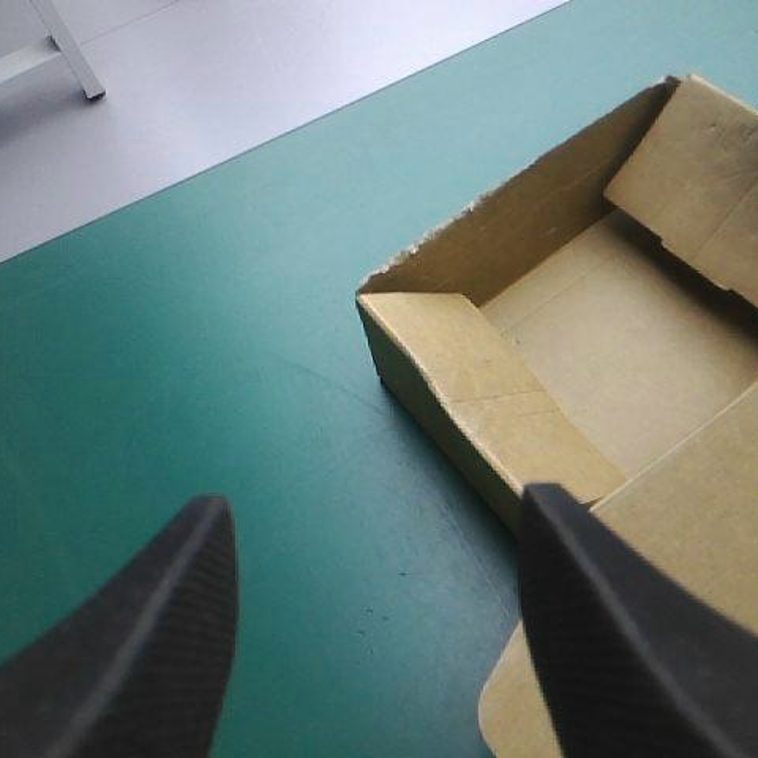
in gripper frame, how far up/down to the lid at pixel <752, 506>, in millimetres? down 137mm
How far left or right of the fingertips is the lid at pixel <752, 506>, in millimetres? right 186mm
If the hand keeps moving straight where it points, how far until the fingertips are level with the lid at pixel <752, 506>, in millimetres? 224mm
